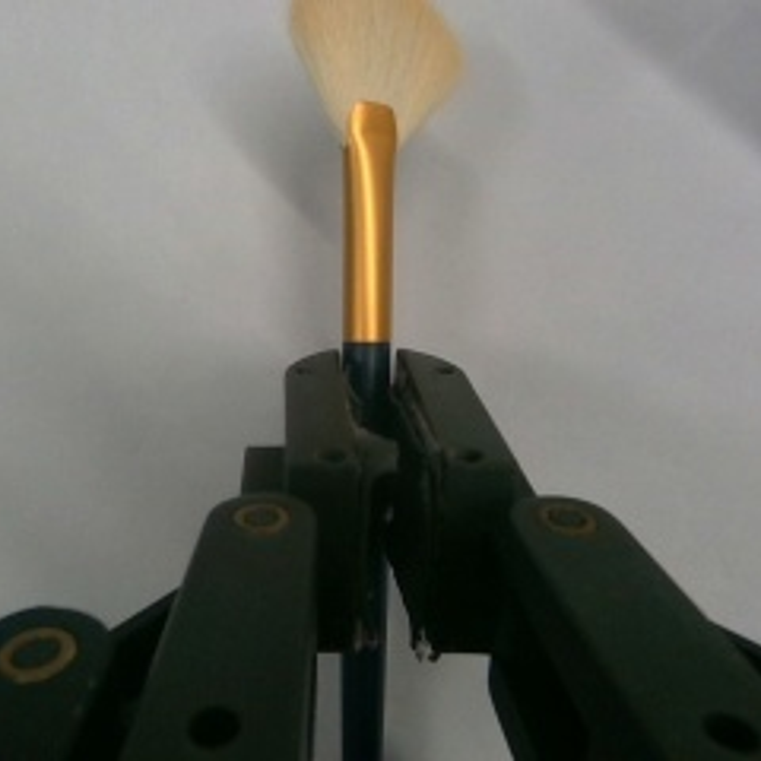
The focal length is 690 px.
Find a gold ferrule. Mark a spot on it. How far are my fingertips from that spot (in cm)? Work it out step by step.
Where the fingertips would meet: at (357, 420), depth ~ 11.2 cm
Gold ferrule: at (372, 128), depth ~ 9.5 cm
Ahead = object depth - fingertip depth = 9.5 - 11.2 = -1.7 cm
Right of the fingertips ~ 0.1 cm
Down from the fingertips ~ -4.1 cm
Distance = sqrt(ahead**2 + right**2 + down**2) = sqrt((-1.7)**2 + 0.1**2 + (-4.1)**2) = 4.4 cm
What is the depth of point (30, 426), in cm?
13.2
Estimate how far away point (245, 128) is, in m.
0.134
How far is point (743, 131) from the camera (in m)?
0.125
